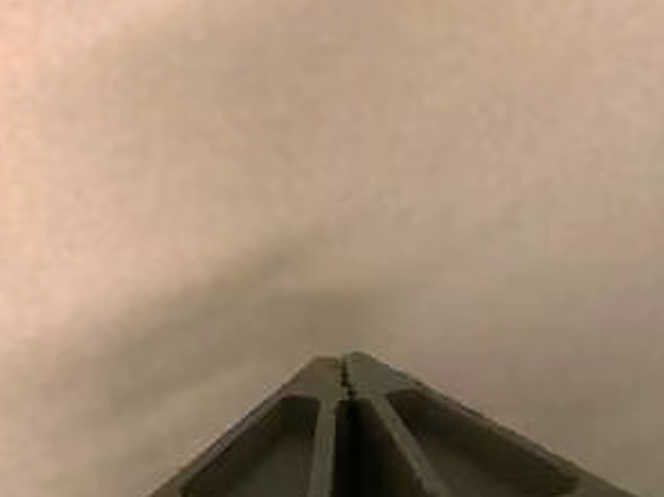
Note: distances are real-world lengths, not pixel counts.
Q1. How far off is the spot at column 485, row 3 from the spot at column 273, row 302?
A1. 3.3 inches.

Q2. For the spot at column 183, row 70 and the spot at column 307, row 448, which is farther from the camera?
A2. The spot at column 183, row 70.

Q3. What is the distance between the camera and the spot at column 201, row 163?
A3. 8.6 inches.

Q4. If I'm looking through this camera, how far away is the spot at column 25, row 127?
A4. 8.5 inches.

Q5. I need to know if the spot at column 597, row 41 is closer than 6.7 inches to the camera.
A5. No.

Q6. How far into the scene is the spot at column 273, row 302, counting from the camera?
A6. 8.6 inches.

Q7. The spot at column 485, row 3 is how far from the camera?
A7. 8.8 inches.

